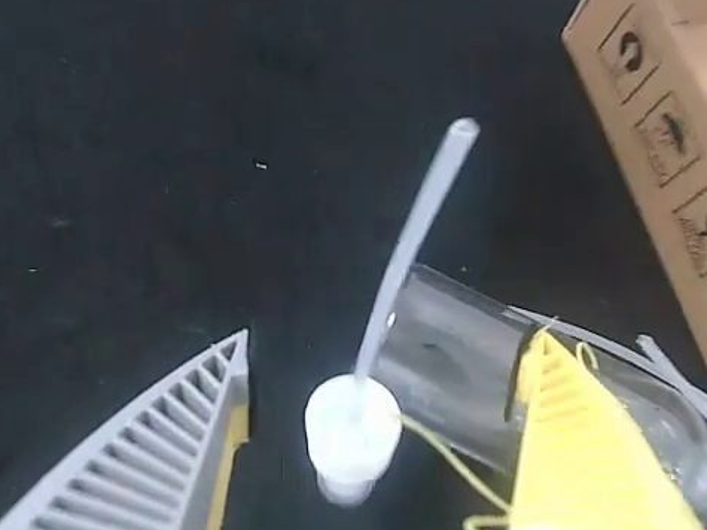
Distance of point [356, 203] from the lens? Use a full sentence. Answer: Looking through the camera, point [356, 203] is about 22.8 cm away.
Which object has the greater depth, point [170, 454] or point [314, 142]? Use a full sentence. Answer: Seen from the camera, of point [170, 454] and point [314, 142] the further one is point [314, 142].
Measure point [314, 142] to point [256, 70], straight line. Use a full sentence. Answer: Between point [314, 142] and point [256, 70], the distance is 3.5 cm.
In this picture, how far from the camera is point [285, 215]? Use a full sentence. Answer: The picture puts point [285, 215] at a depth of 22.5 cm.
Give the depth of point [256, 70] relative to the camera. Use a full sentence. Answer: Point [256, 70] lies at roughly 24.2 cm from the camera.
